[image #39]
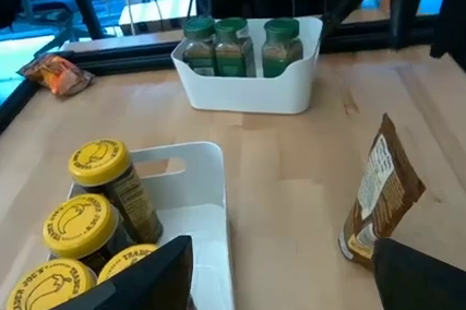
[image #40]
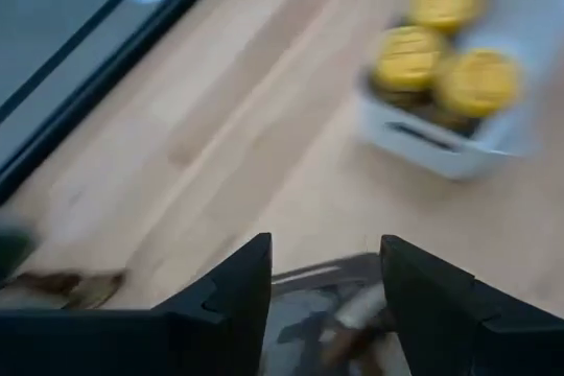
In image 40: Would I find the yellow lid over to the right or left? right
